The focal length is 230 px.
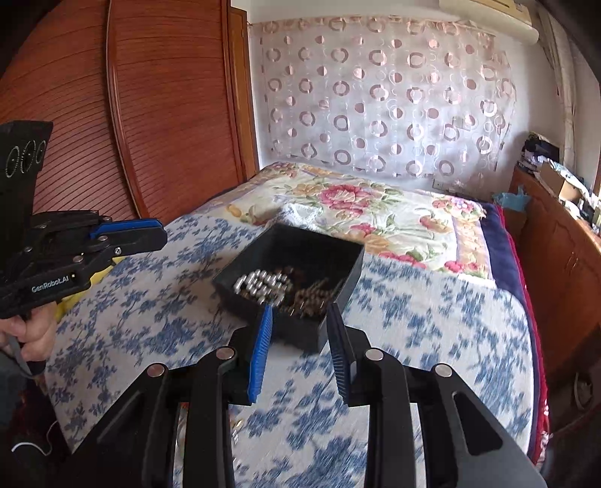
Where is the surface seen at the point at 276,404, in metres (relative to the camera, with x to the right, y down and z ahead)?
(-0.021, 0.138, 0.179)

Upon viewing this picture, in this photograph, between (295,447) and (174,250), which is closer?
(295,447)

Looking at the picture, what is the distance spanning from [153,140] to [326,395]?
105.8cm

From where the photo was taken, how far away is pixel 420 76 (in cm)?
121.2

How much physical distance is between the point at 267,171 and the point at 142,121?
815 millimetres

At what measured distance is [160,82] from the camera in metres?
0.654

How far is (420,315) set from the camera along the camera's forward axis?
242 mm

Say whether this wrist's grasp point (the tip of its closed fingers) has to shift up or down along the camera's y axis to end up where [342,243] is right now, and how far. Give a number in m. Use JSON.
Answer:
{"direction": "up", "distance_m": 0.049}

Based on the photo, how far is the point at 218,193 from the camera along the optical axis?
1.212m

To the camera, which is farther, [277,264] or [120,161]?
[120,161]

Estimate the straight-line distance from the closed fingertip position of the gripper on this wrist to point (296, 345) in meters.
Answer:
0.110

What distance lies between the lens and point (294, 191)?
3.966 feet

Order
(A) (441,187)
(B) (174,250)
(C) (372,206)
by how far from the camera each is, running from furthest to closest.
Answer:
(A) (441,187) > (C) (372,206) > (B) (174,250)

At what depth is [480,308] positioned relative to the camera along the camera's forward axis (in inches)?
9.12

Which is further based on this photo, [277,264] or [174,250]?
[174,250]

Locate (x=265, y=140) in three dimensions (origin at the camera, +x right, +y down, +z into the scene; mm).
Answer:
(-351, -1157, 2152)

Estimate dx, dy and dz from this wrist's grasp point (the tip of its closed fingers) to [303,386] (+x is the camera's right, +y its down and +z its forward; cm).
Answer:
(0.3, 8.8, 6.3)

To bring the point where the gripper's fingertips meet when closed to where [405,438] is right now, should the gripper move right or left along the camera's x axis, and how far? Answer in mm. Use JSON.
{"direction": "right", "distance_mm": 26}

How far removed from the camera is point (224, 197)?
41.57 inches

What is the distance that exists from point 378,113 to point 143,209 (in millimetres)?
1799

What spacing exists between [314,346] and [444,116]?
1.981 metres

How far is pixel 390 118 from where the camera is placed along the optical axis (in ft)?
5.111

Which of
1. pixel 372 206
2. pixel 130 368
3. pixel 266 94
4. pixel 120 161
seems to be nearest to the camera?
pixel 130 368

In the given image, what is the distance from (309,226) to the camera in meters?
0.891

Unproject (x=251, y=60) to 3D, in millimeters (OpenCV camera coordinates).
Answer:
(-466, -1877, 1634)

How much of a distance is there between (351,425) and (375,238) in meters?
0.750

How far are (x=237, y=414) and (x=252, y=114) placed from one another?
2411 mm
